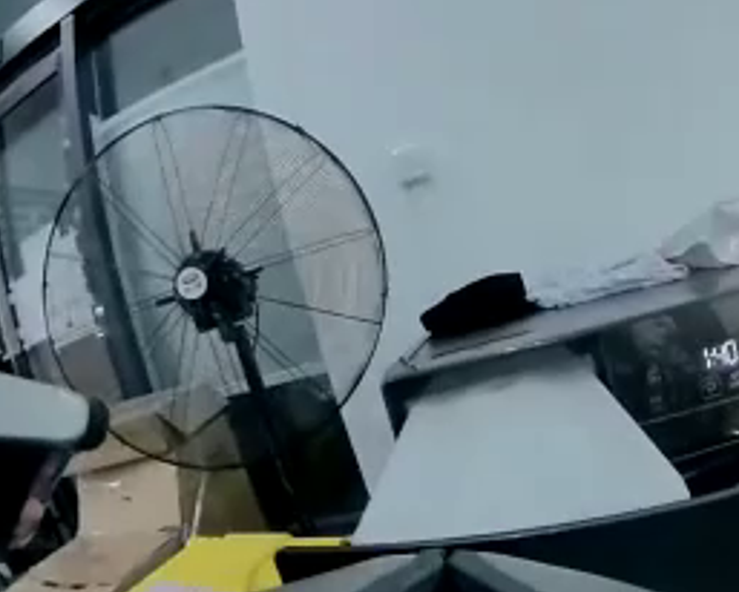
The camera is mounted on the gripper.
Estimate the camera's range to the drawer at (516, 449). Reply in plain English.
Roughly 24.5 cm from the viewpoint.
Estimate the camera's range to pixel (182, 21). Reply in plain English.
Roughly 174.6 cm from the viewpoint.
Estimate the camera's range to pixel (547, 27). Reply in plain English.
Roughly 106.8 cm from the viewpoint.
